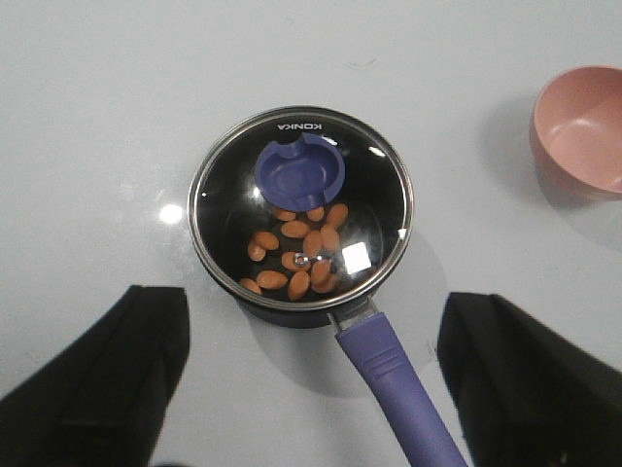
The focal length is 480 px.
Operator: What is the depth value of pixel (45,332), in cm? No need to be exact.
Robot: That's 41 cm.
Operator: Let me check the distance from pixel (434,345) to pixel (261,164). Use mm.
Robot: The distance is about 216 mm.
